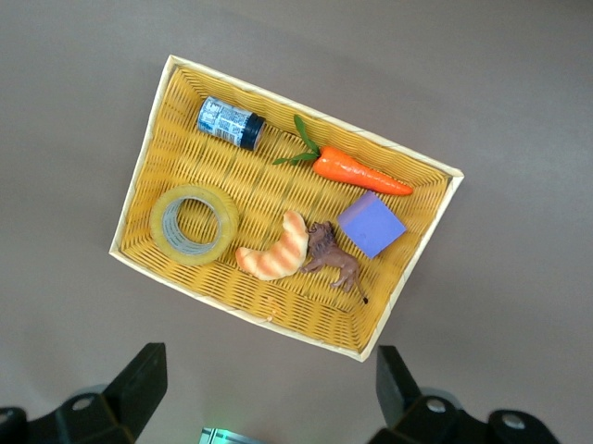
Prompt: Were the purple block at (367, 222) swapped with the tape, would the purple block at (367, 222) move toward the left side of the frame?
Response: Yes

Prompt: If the photo is rotated 180 degrees, on which side of the croissant does the tape appear, left or right?
Response: Right

Prompt: If someone wrote a plus sign in front of their answer for the length of the yellow basket at (297, 305) minus the length of the tape, did they err?
Response: No

